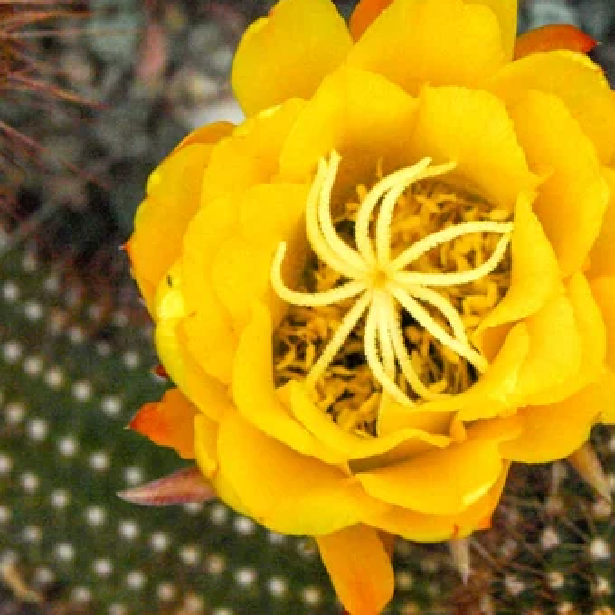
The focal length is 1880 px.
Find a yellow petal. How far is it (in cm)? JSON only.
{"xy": [169, 208], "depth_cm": 28.1}
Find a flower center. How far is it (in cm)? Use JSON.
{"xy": [391, 293], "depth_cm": 28.2}
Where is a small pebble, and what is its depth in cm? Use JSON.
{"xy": [114, 22], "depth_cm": 44.8}
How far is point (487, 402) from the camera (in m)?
0.27
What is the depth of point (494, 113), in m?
0.28
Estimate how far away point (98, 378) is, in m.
0.37
